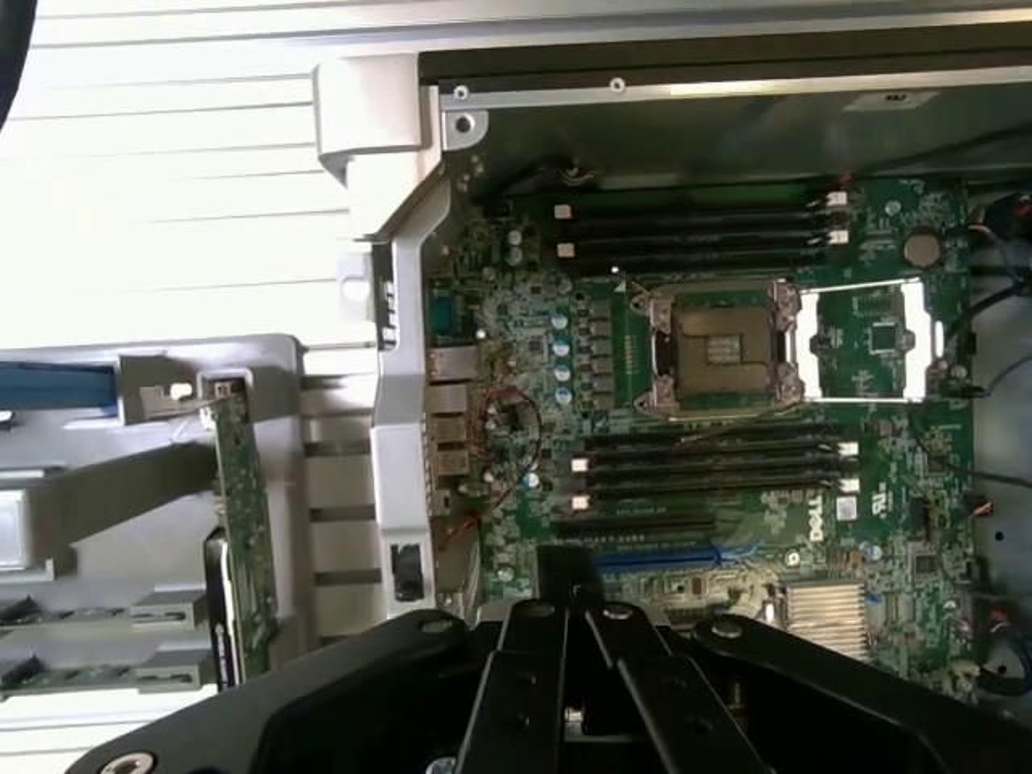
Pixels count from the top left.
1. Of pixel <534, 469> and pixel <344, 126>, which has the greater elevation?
Pixel <344, 126>
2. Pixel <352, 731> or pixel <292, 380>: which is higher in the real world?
Pixel <352, 731>
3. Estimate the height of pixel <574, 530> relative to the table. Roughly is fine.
Around 2 centimeters
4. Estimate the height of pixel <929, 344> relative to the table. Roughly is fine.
Around 6 centimeters
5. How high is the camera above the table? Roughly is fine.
Around 37 centimeters
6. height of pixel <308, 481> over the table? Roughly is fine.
Around 0 centimeters
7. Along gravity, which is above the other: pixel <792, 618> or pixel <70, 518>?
Pixel <70, 518>
